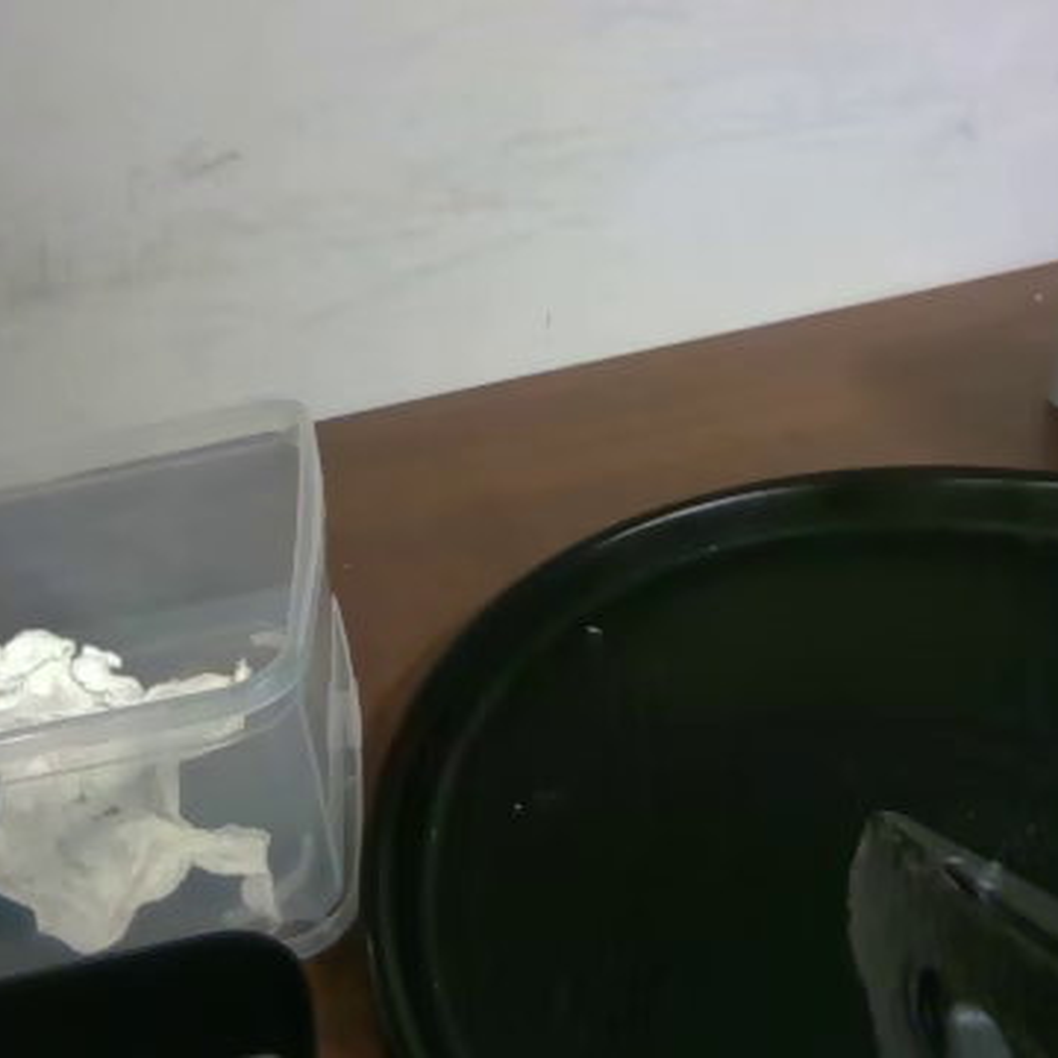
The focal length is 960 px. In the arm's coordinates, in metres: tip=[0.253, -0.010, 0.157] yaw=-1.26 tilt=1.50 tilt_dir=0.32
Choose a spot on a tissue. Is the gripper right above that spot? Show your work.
Tissue: at (86, 771)
Going straight down, the gripper lands: below the picture
Offset right in the picture ≈ -0.095 m
Offset up in the picture ≈ 0.116 m
Picture right, in the arm's axes = (cos(yaw), sin(yaw)) = (cos(-1.26), sin(-1.26)) = (0.306, -0.952)
Picture up, in the arm's axes = (-sin(yaw), cos(yaw)) = (0.952, 0.306)
Move = offset right * picture right + offset up * picture up = -0.095 * (0.306, -0.952) + 0.116 * (0.952, 0.306) = (0.081, 0.126) m
Target = tip + move = (0.253, -0.010) + (0.081, 0.126) = (0.334, 0.116) m
Length of the move = sqrt(0.081^2 + 0.126^2) = 0.150 m
Lined up (within 0.02 m)? 0.150 >= 0.02, so no
